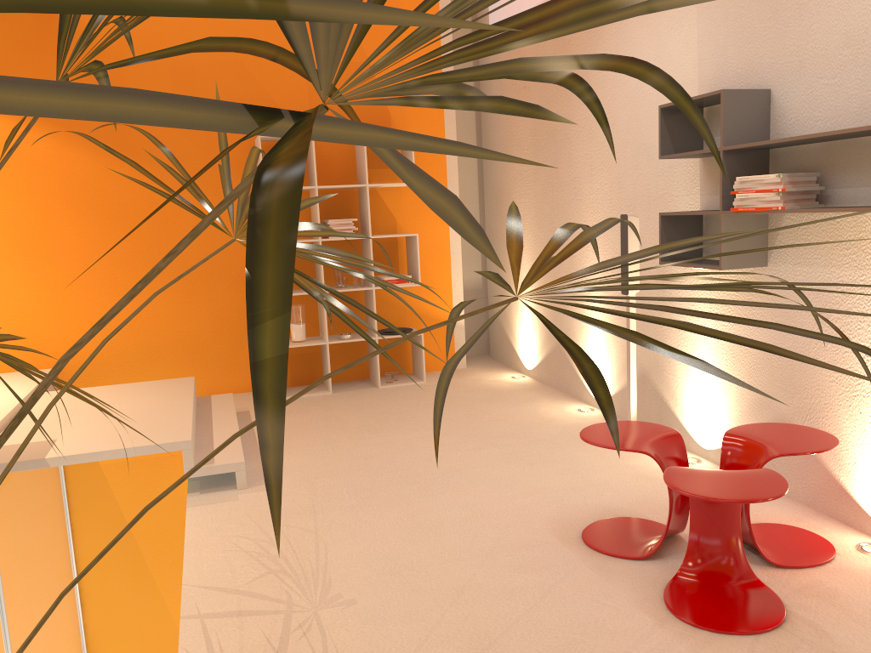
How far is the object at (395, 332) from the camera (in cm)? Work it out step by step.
Edge pixels: (378, 332), (412, 331)
Real size ~ 27.7 cm
Size in pixels = sqrt((412 - 378)**2 + (332 - 331)**2) = 34 px
Focal length ~ 750 px
Distance from the camera = focal length * real size / size in pixels = 750 * 27.7 / 34 = 611.0 cm
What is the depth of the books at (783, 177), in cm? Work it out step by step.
Edge pixels: (735, 178), (819, 175)
Real size ~ 35.1 cm
Size in pixels = sqrt((819 - 735)**2 + (178 - 175)**2) = 84 px
Distance from the camera = focal length * real size / size in pixels = 750 * 35.1 / 84 = 313.4 cm
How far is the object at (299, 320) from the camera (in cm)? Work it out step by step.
Edge pixels: (297, 304), (298, 341)
Real size ~ 29.5 cm
Size in pixels = sqrt((298 - 297)**2 + (341 - 304)**2) = 37 px
Distance from the camera = focal length * real size / size in pixels = 750 * 29.5 / 37 = 598.0 cm
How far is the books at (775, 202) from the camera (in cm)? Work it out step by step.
Edge pixels: (733, 203), (816, 200)
Real size ~ 35.0 cm
Size in pixels = sqrt((816 - 733)**2 + (203 - 200)**2) = 83 px
Distance from the camera = focal length * real size / size in pixels = 750 * 35.0 / 83 = 316.3 cm
